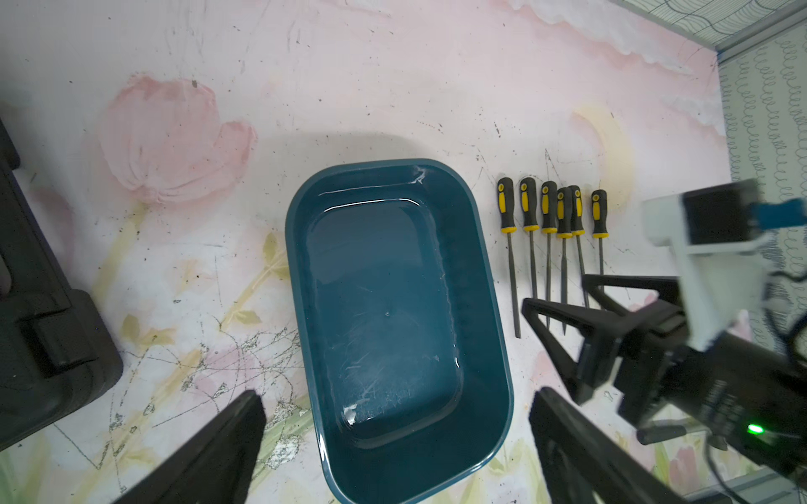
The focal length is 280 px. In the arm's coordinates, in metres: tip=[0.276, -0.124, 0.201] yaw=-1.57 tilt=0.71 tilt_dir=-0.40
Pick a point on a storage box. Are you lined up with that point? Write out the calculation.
Storage box: at (383, 305)
Going straight down, the gripper lands at: (336, 338)
Error right in the picture ≈ 0.046 m
Error up in the picture ≈ 0.027 m
Picture right, in the arm's axes = (cos(yaw), sin(yaw)) = (cos(-1.57), sin(-1.57)) = (0.001, -1.000)
Picture up, in the arm's axes = (-sin(yaw), cos(yaw)) = (1.000, 0.001)
Move = error right · picture right + error up · picture up = 0.046 · (0.001, -1.000) + 0.027 · (1.000, 0.001) = (0.027, -0.046) m
Target = tip + move = (0.276, -0.124) + (0.027, -0.046) = (0.303, -0.170) m
Distance to move = √(0.027² + (-0.046)²) = 0.053 m
Lined up (within 0.02 m)? 0.053 ≥ 0.02, so no
